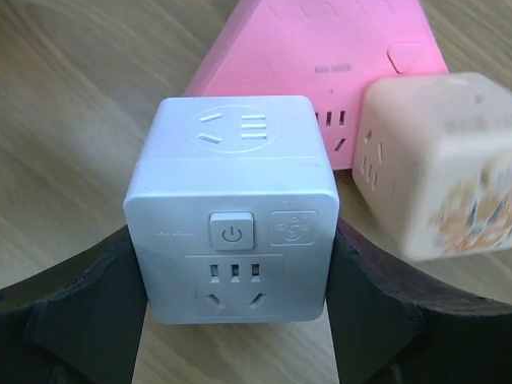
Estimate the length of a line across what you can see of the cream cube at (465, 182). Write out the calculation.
True size: about 7.6 cm
Endpoints: (457, 73), (471, 253)
Size in pixels = sqrt((471 - 457)^2 + (253 - 73)^2) = 181 px
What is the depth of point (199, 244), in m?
0.114
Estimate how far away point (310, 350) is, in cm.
20.5
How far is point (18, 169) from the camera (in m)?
0.204
